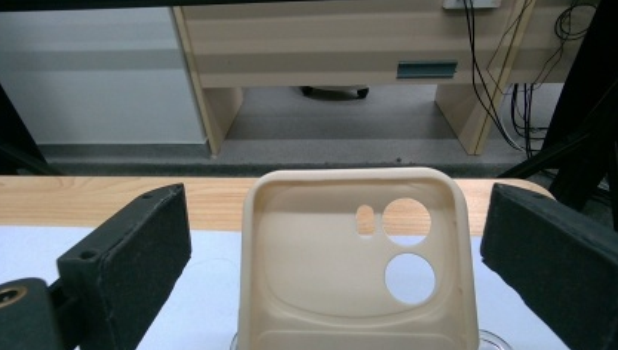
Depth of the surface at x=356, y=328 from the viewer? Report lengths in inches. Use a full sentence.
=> The depth at the surface at x=356, y=328 is 4.6 in.
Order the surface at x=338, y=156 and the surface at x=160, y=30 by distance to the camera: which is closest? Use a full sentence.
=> Weighing the surface at x=338, y=156 against the surface at x=160, y=30 for camera distance, the nearer is the surface at x=160, y=30.
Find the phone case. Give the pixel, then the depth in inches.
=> x=356, y=266, 4.9 in
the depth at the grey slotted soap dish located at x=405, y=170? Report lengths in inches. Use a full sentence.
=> I don't see a grey slotted soap dish.
